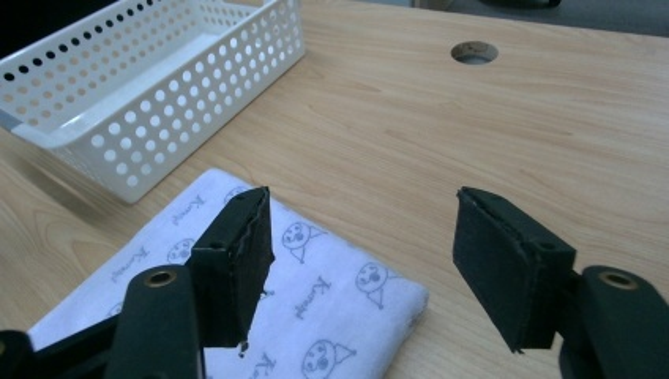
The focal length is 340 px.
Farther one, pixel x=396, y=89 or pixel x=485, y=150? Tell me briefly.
Pixel x=396, y=89, it's more distant.
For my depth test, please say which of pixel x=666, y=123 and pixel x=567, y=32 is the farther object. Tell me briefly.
Pixel x=567, y=32 is farther.
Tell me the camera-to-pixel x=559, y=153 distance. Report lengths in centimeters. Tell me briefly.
26.8cm.
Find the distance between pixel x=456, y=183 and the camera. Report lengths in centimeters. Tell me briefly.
It's about 26.4cm away.
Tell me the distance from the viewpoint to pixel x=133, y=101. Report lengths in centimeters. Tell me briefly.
Approximately 26.0cm.
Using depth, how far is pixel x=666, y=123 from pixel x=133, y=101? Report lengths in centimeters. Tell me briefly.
Approximately 41.8cm.
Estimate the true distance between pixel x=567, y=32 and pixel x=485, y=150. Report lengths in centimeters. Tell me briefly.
That's roughly 21.7cm.
